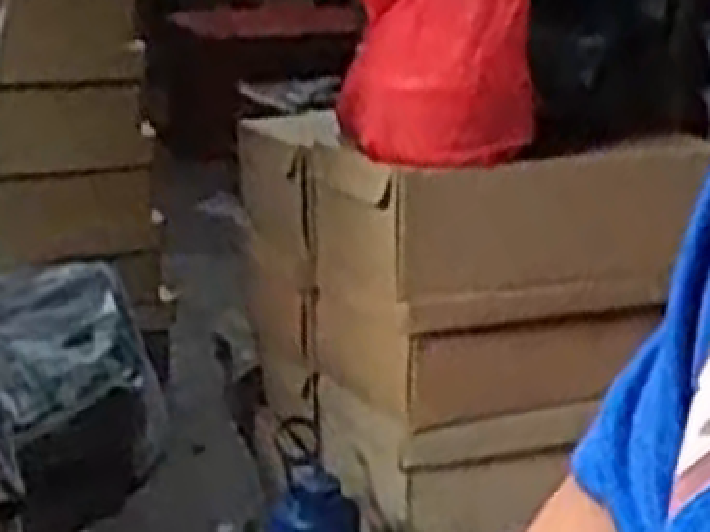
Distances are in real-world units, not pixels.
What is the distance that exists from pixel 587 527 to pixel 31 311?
1.467 meters

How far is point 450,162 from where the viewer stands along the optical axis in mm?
1143

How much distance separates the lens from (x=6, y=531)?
1.111 m

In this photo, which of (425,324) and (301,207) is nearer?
(425,324)

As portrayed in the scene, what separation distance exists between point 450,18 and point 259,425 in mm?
514

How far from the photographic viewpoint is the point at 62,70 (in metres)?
1.923

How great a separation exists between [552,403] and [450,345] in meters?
0.120

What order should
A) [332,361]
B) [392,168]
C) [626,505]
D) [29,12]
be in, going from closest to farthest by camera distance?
1. [626,505]
2. [392,168]
3. [332,361]
4. [29,12]

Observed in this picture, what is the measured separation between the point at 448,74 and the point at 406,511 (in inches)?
13.69

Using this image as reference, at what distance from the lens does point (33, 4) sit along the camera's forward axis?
1755 millimetres

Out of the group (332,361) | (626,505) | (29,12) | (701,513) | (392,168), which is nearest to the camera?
(701,513)

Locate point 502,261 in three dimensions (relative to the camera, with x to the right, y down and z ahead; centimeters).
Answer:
(11.9, -0.4, 118.6)

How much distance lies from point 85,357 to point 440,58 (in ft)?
2.441

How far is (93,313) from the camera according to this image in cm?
173.8

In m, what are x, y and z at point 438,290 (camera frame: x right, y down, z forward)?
(0.066, 0.019, 1.154)

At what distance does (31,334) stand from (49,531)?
0.224m

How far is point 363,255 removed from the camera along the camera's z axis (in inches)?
45.30

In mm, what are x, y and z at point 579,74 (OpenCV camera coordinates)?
(184, -157, 1202)

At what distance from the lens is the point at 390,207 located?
3.695 ft

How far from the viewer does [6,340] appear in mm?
1682

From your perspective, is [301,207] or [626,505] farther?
[301,207]

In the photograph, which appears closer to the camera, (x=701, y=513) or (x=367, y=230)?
(x=701, y=513)

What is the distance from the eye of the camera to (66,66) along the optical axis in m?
1.914
